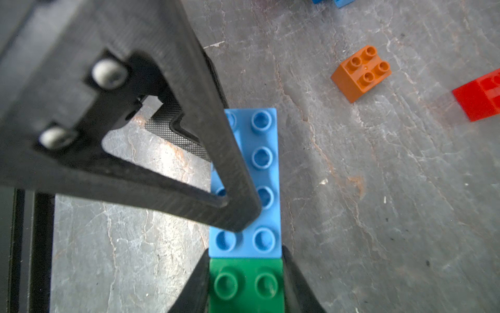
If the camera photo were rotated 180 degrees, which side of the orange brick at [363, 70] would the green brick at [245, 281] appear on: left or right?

right

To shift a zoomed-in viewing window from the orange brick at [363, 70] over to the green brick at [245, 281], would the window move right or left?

left

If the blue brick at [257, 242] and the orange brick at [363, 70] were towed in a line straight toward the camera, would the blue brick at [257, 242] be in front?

yes

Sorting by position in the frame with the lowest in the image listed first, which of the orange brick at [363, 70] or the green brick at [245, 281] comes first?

the green brick

